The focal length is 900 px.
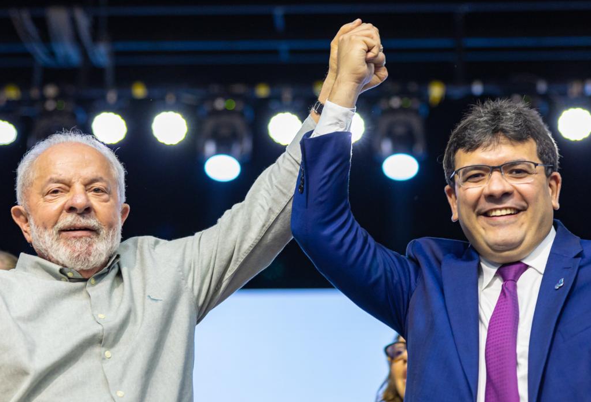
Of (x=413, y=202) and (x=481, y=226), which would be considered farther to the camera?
(x=413, y=202)

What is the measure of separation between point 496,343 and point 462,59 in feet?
9.77

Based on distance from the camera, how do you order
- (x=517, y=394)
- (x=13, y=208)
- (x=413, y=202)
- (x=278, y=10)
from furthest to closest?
(x=413, y=202) → (x=278, y=10) → (x=13, y=208) → (x=517, y=394)

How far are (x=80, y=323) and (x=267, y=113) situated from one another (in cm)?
290

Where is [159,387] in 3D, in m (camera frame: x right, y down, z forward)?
(-0.35, 0.48, 2.30)

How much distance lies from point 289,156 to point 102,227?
1.82 feet

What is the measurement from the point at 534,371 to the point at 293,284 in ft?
12.7

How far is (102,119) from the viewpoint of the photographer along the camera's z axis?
497 centimetres

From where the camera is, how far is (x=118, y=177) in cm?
263

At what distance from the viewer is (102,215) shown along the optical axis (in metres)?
2.50

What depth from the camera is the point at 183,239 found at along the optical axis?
8.54 feet

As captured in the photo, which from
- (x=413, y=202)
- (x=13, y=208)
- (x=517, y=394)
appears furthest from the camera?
(x=413, y=202)

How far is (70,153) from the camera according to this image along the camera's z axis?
8.45 ft

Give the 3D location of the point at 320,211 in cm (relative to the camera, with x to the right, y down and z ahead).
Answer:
(6, 3, 223)

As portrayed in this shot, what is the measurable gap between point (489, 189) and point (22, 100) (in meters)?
3.45

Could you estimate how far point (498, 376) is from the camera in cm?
211

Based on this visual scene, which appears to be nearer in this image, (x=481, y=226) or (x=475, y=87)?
(x=481, y=226)

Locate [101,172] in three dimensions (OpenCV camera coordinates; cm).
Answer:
(-55, -8, 256)

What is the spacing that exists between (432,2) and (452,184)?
98.6 inches

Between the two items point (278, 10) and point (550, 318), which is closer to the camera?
point (550, 318)

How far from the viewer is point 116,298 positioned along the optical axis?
2439 mm

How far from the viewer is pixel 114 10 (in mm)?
4852

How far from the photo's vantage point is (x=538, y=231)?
7.52 ft
